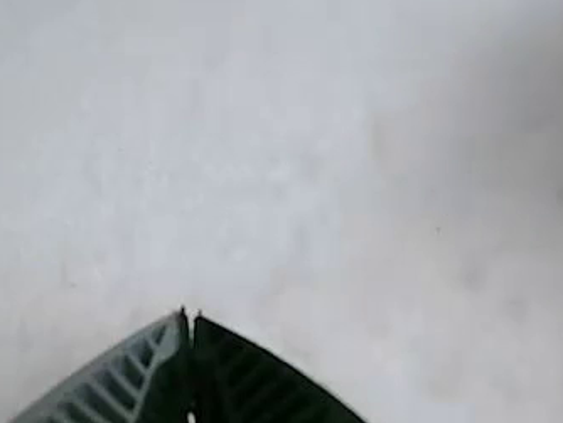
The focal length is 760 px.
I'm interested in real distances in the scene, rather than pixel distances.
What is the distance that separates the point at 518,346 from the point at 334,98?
10.1cm

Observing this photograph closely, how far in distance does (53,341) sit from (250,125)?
9.5cm

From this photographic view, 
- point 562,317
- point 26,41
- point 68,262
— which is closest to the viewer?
point 562,317

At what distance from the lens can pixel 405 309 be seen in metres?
0.211

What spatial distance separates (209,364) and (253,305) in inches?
3.87

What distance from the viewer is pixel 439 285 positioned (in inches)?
8.38

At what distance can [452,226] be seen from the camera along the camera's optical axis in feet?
0.727

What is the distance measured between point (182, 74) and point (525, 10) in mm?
120

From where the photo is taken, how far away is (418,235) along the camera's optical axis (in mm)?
222

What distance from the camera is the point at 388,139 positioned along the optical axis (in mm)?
242

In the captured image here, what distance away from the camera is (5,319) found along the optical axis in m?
0.237

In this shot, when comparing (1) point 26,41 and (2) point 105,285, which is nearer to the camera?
(2) point 105,285

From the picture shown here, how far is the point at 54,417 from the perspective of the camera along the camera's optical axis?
0.101 m

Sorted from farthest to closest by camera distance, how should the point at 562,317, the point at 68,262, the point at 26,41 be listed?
the point at 26,41, the point at 68,262, the point at 562,317

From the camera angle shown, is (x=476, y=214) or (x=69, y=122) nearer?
(x=476, y=214)

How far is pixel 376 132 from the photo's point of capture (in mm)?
245

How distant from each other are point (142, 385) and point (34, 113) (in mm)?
197

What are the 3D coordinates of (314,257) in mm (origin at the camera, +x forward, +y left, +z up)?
(226, -10, -13)

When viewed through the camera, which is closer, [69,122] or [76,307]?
[76,307]

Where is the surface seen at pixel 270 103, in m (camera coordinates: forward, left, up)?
(0.260, 0.004, 0.037)

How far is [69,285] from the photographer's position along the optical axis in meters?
0.239

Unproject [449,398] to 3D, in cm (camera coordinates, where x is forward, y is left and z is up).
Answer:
(19.7, -4.2, -4.7)

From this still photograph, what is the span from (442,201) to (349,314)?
0.044m
